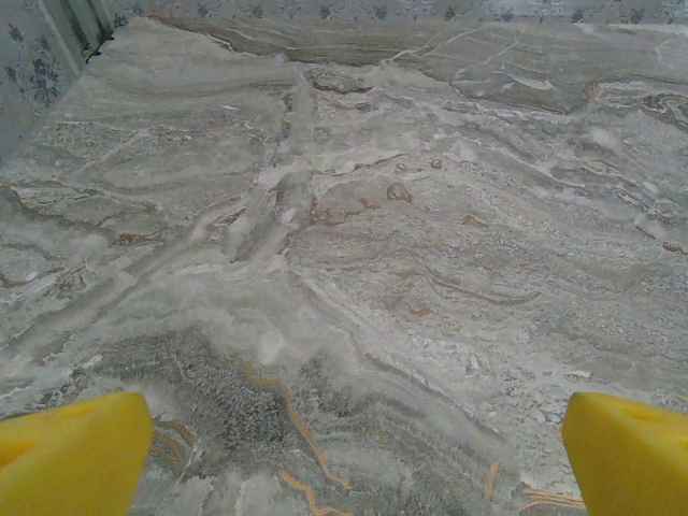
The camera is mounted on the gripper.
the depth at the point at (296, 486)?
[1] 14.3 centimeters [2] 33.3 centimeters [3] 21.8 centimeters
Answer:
1
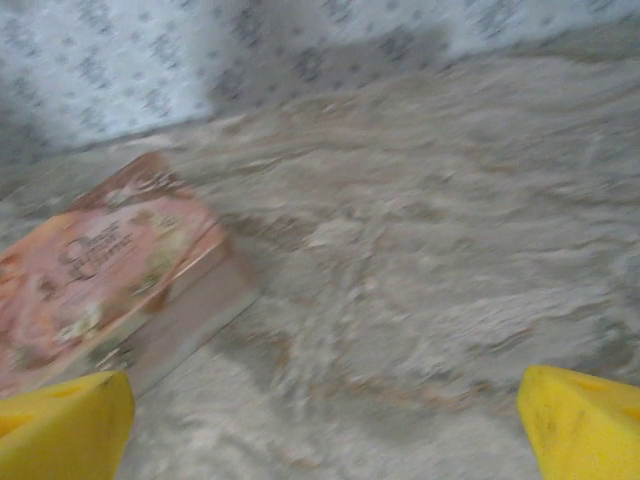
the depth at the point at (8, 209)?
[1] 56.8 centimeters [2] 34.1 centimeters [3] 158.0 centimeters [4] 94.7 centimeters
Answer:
1
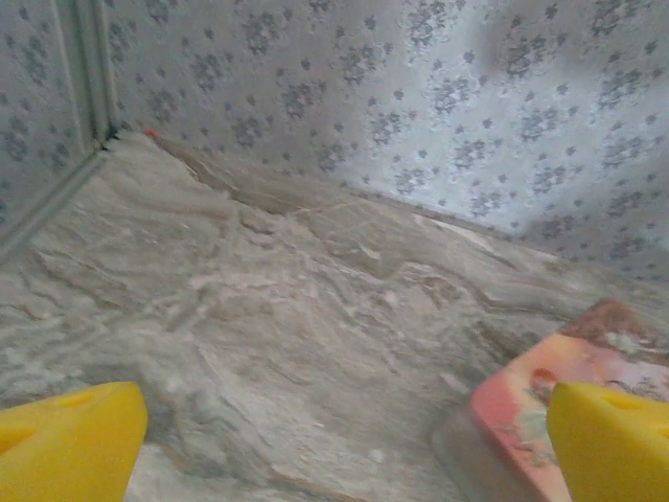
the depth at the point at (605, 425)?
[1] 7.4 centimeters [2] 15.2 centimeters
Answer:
1
